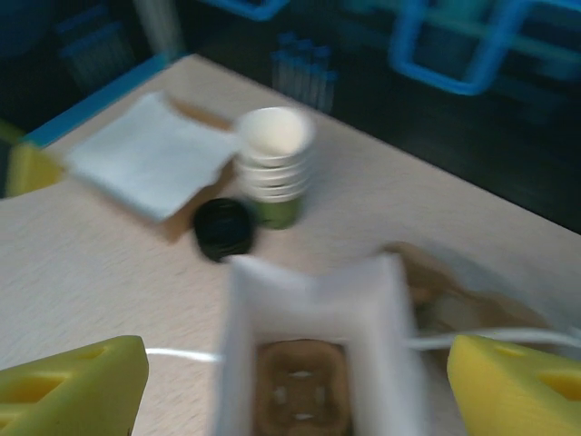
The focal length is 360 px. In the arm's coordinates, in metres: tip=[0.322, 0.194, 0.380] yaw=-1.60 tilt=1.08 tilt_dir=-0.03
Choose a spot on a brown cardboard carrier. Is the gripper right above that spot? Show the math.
Brown cardboard carrier: pixel (298, 387)
Spot straight below the gripper: below the image
Gap right in the image ≈ 0.004 m
Gap up in the image ≈ 0.058 m
Image right, in the arm's axes = (cos(yaw), sin(yaw)) = (cos(-1.60), sin(-1.60)) = (-0.029, -1.000)
Image up, in the arm's axes = (-sin(yaw), cos(yaw)) = (1.000, -0.029)
Move = gap right × image right + gap up × image up = 0.004 × (-0.029, -1.000) + 0.058 × (1.000, -0.029) = (0.058, -0.006) m
Goal = tip + move = (0.322, 0.194) + (0.058, -0.006) = (0.380, 0.188) m
Distance to move = √(0.058² + (-0.006)²) = 0.058 m
Lined up (within 0.02 m)? 0.058 ≥ 0.02, so no
